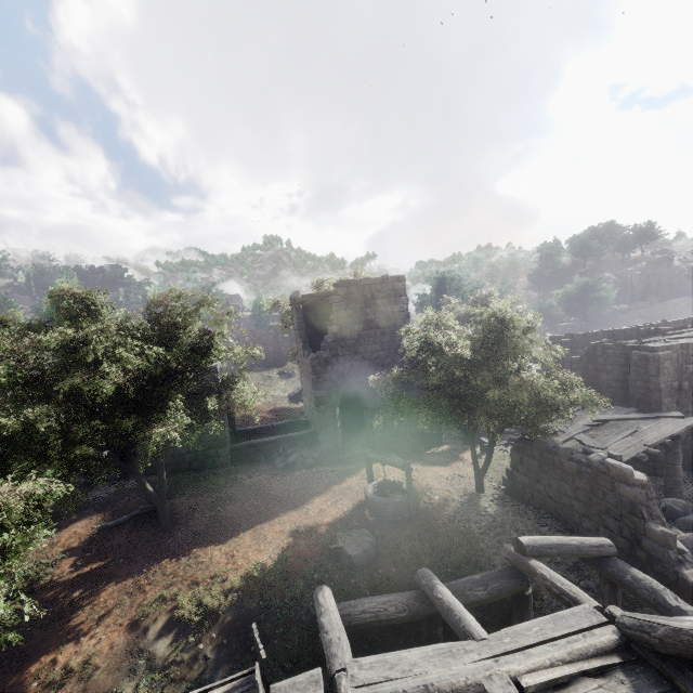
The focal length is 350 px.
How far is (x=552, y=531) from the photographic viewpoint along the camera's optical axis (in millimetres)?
11055

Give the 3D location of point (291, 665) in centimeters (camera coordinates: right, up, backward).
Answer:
(-118, -688, -748)

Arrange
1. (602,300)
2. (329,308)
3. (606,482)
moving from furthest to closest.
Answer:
(602,300) → (329,308) → (606,482)

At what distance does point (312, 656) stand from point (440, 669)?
453 cm

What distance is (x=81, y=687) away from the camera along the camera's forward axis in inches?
302

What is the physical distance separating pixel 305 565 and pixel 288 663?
2.48 meters

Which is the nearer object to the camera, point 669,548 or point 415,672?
point 415,672

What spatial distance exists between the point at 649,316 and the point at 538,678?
9533cm

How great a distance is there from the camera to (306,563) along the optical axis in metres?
10.3

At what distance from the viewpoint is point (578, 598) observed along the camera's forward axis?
20.2 ft

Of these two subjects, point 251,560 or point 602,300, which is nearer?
point 251,560

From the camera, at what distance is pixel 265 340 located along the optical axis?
2062 inches

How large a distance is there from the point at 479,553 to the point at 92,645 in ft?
34.8

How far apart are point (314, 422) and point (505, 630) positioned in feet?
50.0

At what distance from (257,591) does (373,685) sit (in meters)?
5.63

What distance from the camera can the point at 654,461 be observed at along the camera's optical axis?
17.3m

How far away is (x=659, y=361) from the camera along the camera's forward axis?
16.9 meters

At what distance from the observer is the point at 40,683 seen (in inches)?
299

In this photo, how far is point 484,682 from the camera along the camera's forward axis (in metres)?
4.79

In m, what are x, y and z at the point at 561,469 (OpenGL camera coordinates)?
(7.04, -4.02, -11.34)

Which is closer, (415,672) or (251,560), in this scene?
(415,672)

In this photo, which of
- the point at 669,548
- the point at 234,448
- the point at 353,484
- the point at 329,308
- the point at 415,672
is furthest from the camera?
the point at 329,308

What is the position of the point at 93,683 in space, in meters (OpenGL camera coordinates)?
(-5.63, -7.51, -7.71)
